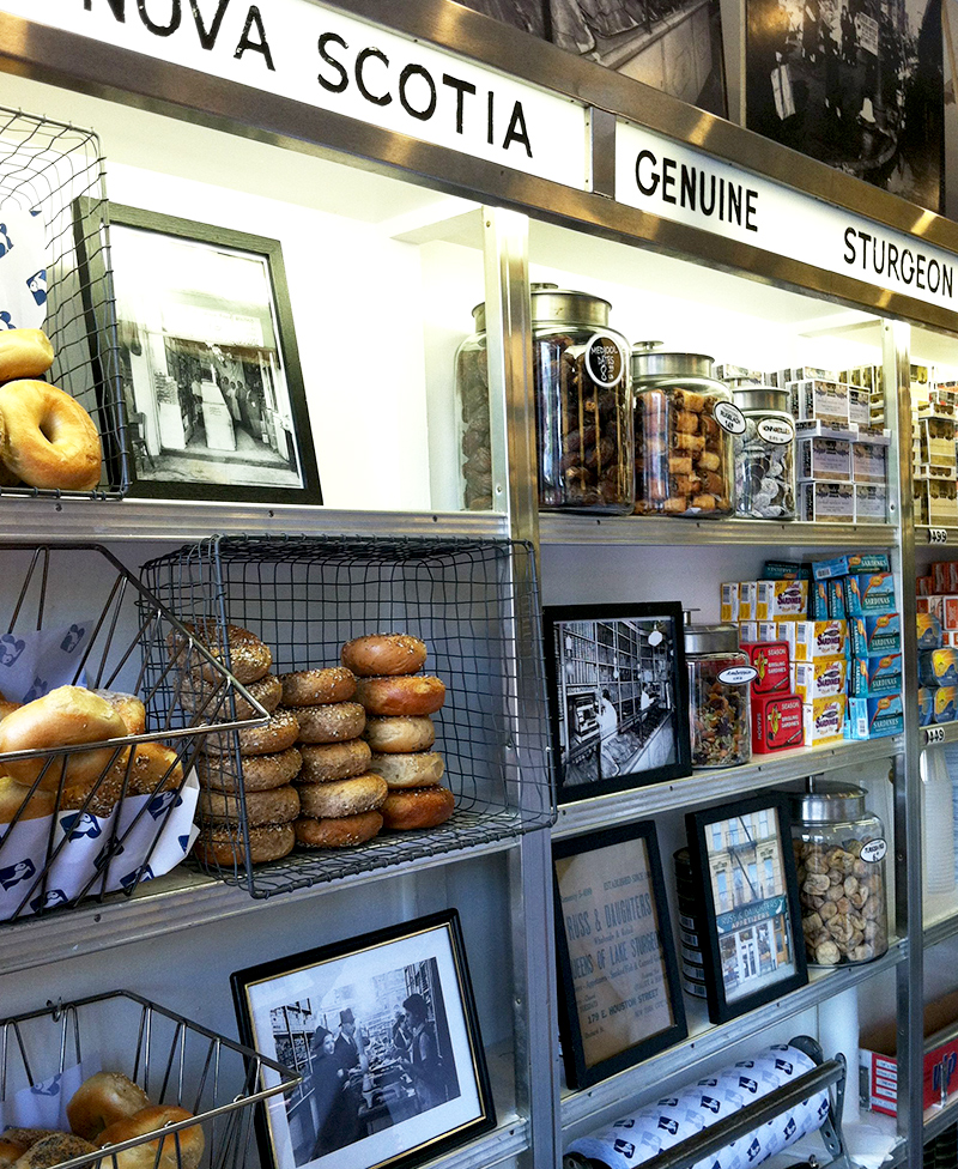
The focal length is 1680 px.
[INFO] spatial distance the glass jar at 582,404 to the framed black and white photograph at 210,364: 0.48m
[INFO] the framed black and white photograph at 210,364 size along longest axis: 0.34m
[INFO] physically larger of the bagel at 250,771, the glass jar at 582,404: the glass jar
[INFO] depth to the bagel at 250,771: 1.78m
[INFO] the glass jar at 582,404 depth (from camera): 2.14m
